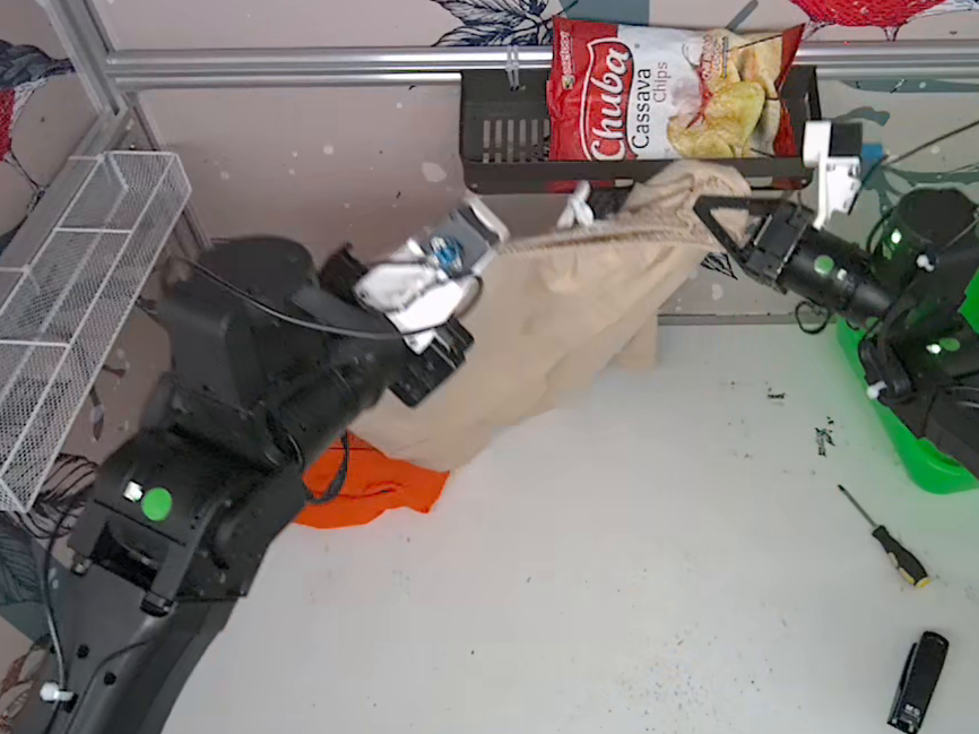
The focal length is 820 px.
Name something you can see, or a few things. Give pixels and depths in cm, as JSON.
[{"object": "black yellow screwdriver", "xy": [907, 567], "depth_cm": 95.9}]
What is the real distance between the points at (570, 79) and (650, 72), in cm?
8.7
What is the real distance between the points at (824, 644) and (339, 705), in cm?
53.2
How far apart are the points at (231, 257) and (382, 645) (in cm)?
62.0
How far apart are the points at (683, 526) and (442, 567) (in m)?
0.293
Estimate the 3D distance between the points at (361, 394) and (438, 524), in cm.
57.1
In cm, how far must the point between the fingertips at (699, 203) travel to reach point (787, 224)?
9.8
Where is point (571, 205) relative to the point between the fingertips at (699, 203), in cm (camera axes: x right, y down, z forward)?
-11.2, 1.7, -6.6
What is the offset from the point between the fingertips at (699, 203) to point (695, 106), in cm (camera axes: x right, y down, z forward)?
2.0, -14.2, 16.4
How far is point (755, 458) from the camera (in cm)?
108.0
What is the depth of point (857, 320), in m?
0.668
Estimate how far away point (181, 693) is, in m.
0.587
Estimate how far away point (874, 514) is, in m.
1.011
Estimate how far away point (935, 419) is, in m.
0.599
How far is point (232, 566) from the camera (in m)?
0.393
